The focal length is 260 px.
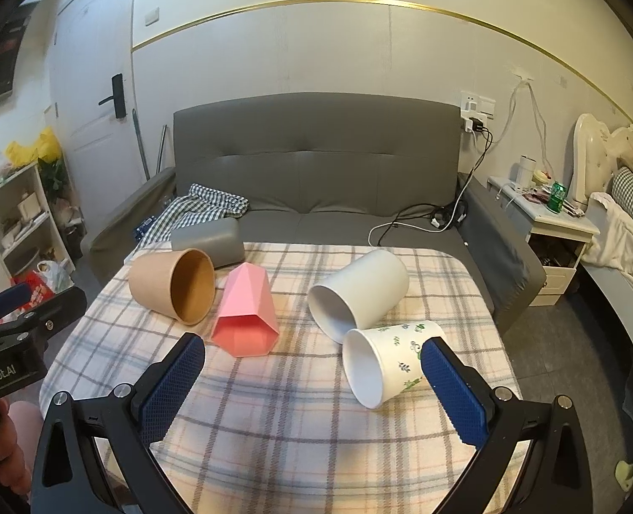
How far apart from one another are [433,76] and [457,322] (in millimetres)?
961

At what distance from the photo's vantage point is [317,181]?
0.93 m

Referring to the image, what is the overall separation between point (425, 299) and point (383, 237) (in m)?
0.52

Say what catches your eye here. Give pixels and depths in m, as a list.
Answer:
- plaid-clothed desk (271,462): 0.161 m

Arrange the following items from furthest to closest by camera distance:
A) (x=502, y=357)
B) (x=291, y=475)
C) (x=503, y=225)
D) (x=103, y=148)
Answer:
(x=103, y=148)
(x=503, y=225)
(x=502, y=357)
(x=291, y=475)

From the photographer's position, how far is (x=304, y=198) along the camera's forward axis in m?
0.96

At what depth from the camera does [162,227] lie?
30.83 inches

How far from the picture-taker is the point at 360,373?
230 millimetres

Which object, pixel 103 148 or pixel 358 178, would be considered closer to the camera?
pixel 358 178

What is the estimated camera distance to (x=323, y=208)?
97.1 cm

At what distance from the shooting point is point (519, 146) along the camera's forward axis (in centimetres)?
83.9

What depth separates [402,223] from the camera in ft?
2.92

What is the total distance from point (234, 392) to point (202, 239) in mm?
210

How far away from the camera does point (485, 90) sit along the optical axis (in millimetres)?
738

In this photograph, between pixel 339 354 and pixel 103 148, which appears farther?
pixel 103 148

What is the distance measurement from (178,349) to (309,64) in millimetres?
1055

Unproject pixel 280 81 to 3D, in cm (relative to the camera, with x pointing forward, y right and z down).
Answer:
(85.0, -14.1, -69.1)

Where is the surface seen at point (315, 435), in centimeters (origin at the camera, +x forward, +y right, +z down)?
(18.5, -0.1, 15.2)
